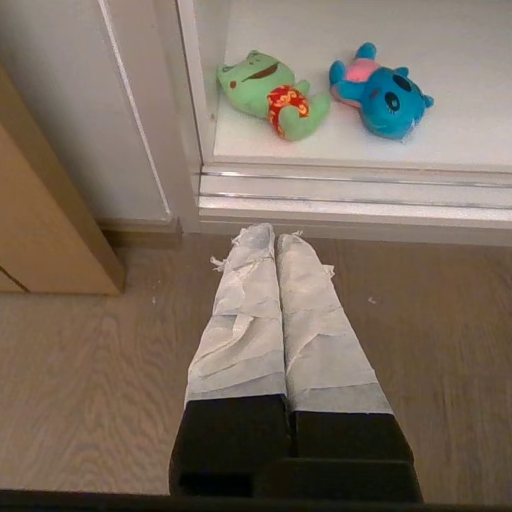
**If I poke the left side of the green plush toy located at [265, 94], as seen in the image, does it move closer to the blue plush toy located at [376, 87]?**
yes

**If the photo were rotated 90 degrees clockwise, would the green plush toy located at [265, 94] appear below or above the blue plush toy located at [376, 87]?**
above

